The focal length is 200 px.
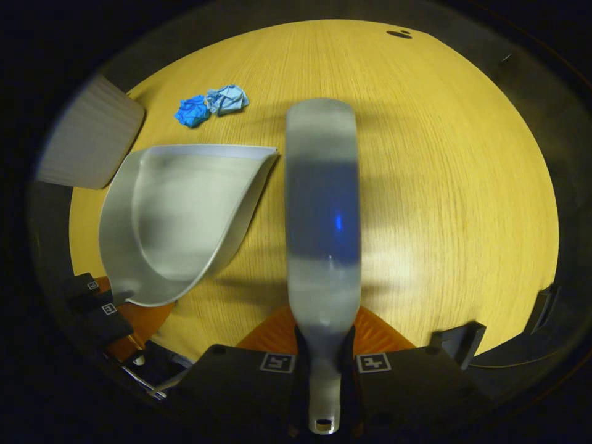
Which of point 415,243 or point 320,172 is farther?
point 415,243

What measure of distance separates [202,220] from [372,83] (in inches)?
8.75

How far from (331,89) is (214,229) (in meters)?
0.183

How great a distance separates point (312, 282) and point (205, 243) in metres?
0.106

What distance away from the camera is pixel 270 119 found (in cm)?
15.8

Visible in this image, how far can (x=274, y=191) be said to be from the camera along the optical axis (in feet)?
0.500

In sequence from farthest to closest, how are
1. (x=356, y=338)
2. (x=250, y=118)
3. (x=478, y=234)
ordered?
(x=250, y=118) → (x=478, y=234) → (x=356, y=338)

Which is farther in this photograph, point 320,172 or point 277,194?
point 277,194

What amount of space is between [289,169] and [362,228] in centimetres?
7.6

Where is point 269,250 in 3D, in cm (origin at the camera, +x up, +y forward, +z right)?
(-2.4, 14.9, -2.1)

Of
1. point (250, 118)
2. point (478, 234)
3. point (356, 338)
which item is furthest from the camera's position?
point (250, 118)

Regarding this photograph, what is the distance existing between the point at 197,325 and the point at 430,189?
0.261 meters

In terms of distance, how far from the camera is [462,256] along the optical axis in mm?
118

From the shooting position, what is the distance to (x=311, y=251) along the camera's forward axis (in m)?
0.086

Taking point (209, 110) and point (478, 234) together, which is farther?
point (209, 110)

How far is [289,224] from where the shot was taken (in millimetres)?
92

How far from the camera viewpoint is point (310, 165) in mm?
86

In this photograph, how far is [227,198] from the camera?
15.1 centimetres

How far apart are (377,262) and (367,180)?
7.0 cm

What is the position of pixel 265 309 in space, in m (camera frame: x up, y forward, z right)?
(-0.081, 0.146, -0.027)

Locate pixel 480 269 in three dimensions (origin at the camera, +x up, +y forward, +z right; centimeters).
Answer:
(-4.7, 11.2, 16.2)

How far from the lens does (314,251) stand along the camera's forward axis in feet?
0.281

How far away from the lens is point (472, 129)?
0.393 feet
